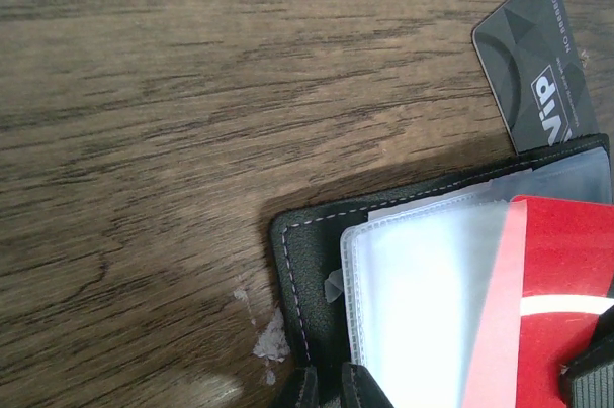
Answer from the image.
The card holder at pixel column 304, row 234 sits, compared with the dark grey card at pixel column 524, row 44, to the left in the photo.
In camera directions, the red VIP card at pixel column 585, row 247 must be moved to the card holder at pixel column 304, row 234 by 7.6 centimetres left, 0.3 centimetres up and 1.7 centimetres back.
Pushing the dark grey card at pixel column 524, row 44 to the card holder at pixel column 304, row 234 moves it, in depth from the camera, closer
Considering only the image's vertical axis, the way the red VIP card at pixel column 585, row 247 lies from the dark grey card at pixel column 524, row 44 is down.
